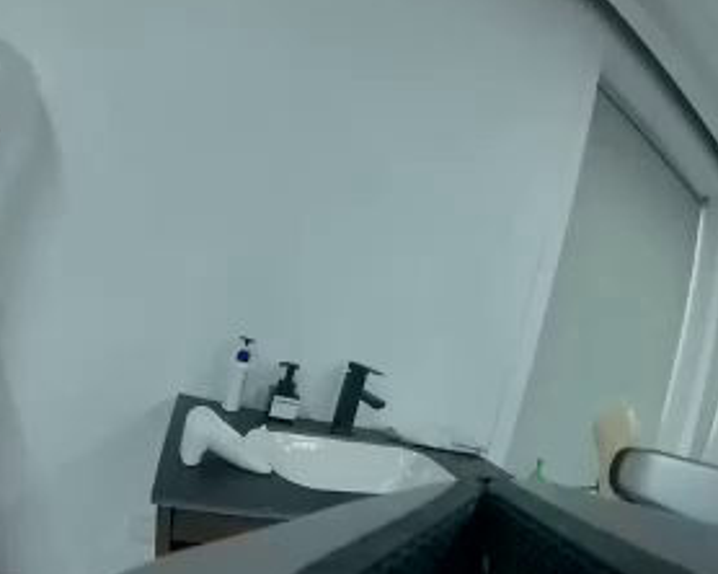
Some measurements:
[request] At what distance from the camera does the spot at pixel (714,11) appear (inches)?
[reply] 43.1 in
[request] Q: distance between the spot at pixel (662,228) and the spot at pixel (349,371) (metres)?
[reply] 2.007 m
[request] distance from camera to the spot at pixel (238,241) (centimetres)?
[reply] 96.5 cm
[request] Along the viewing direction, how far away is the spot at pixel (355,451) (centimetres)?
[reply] 93.0 cm
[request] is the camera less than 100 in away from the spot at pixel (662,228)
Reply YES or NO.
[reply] YES
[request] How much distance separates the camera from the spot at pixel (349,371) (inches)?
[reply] 40.0 in
